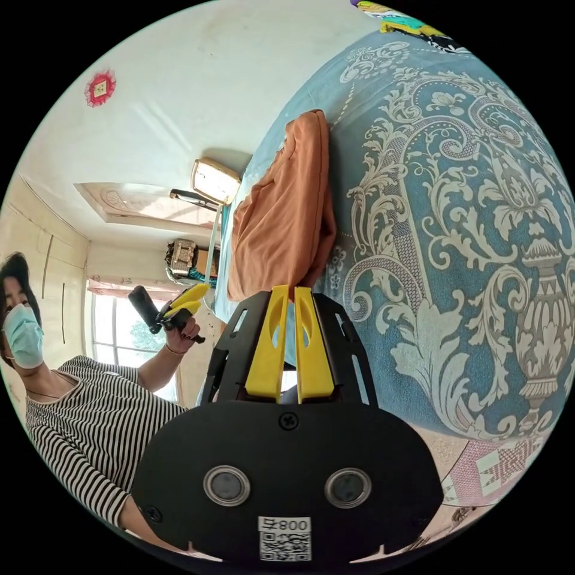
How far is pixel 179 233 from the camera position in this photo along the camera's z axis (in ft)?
7.869

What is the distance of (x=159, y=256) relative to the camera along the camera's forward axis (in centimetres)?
303.5

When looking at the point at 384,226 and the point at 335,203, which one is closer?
the point at 384,226

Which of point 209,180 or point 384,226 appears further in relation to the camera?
point 209,180

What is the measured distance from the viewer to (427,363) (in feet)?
0.370

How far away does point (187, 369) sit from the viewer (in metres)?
3.258

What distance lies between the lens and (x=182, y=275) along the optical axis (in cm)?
277.2

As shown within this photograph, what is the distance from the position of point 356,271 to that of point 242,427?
20.6cm

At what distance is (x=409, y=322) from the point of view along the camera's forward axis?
138 mm

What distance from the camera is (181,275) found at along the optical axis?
2.761 metres

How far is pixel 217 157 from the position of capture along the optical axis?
961 millimetres

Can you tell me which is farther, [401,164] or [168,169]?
[168,169]

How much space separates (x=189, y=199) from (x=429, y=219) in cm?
202.2

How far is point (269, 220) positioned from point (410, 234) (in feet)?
1.014

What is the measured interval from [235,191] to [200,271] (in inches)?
82.72

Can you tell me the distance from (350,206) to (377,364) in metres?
0.220

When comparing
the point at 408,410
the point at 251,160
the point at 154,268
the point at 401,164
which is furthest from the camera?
the point at 154,268

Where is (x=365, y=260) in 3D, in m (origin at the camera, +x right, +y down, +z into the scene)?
(0.097, -0.038, 0.198)

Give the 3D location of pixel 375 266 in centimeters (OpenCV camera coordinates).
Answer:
(10.4, -3.0, 18.5)

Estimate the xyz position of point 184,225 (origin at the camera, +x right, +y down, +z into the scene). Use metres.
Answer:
(-1.716, -1.068, 2.299)

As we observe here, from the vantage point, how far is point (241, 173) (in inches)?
45.26

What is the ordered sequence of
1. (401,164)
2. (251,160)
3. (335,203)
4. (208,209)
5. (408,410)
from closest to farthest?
(408,410), (401,164), (335,203), (251,160), (208,209)

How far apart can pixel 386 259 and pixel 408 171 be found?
4.70 inches
